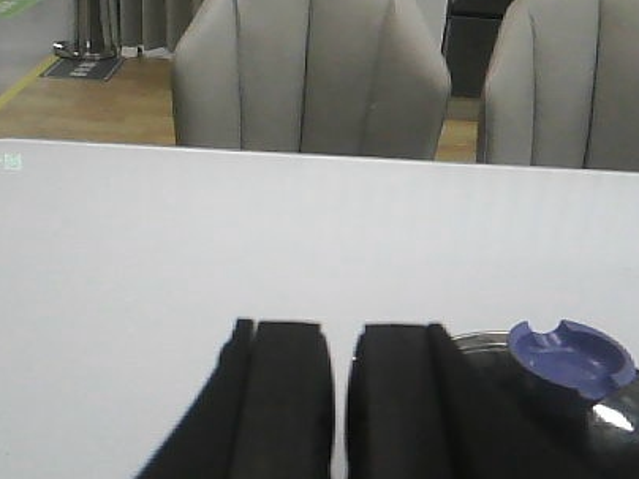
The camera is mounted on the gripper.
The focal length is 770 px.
the spot at (307,203) depth value ... 33.3 inches.
depth of the spot at (301,258) ... 28.9 inches.
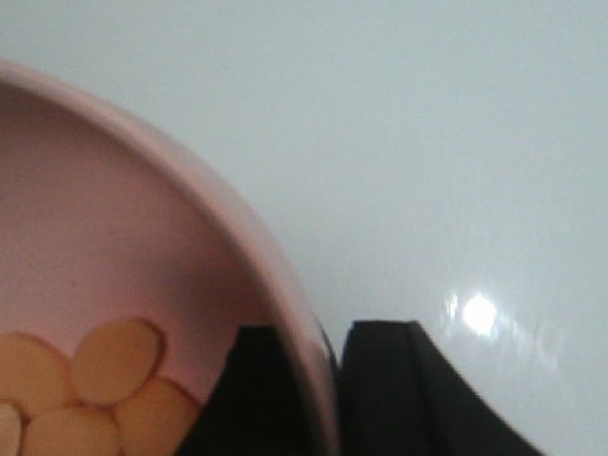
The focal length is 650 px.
the spot at (432,410) depth value ... 3.6 inches.
depth of the spot at (444,381) ... 3.8 inches.
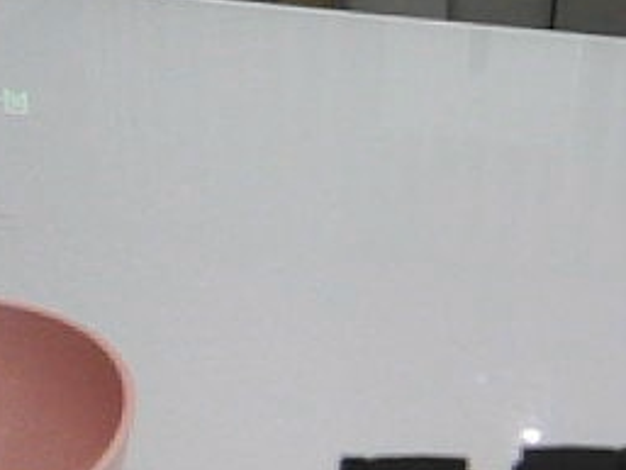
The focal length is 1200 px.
the spot at (244,140) depth value ... 27.3 inches.
depth of the spot at (473,15) ... 52.2 inches.
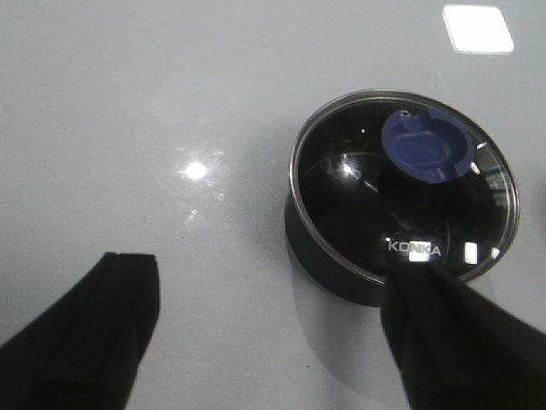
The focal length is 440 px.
the spot at (226,339) depth value ... 14.2 inches.
depth of the spot at (488,109) ... 19.2 inches.
